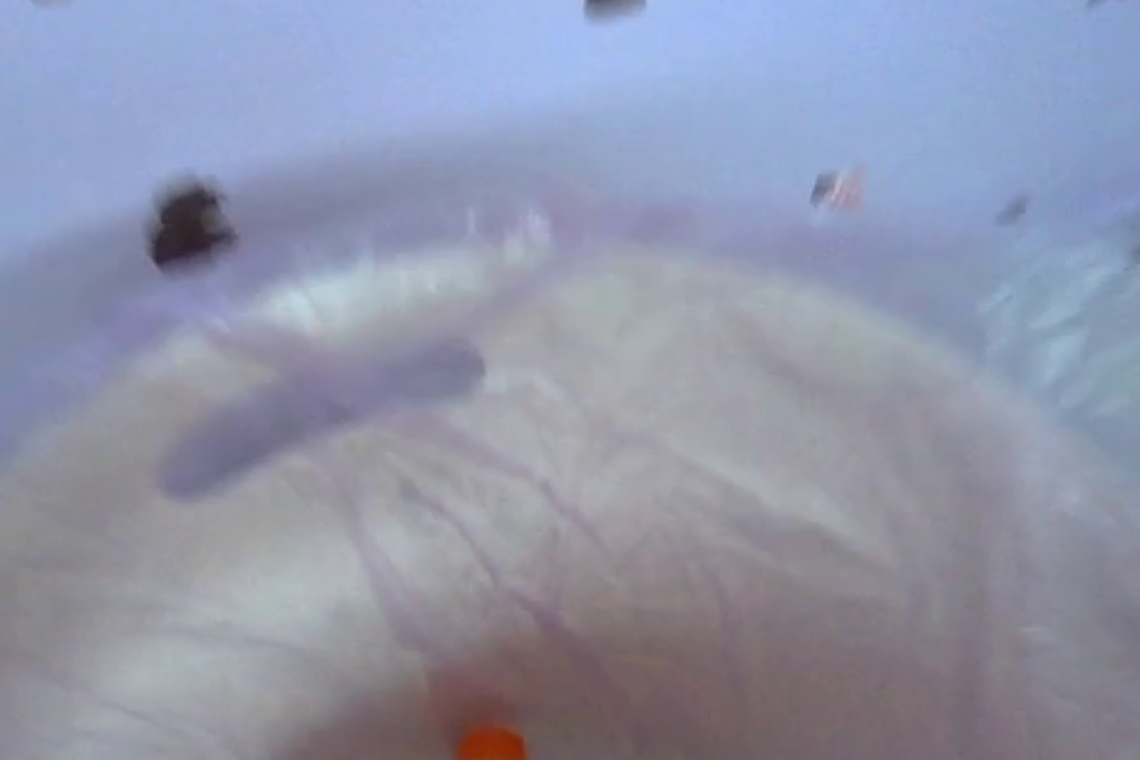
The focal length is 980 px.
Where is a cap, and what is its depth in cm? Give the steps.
Position in the image: (493, 758)
Endpoints: (458, 757), (525, 757)
Apparent span = 525 - 458 = 67 px
Real span: about 2.9 cm
Distance from the camera = focal length * real span / apparent span = 980 * 2.9 / 67 = 42.4 cm
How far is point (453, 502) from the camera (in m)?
0.300
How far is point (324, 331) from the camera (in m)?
0.234
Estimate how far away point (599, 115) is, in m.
0.384
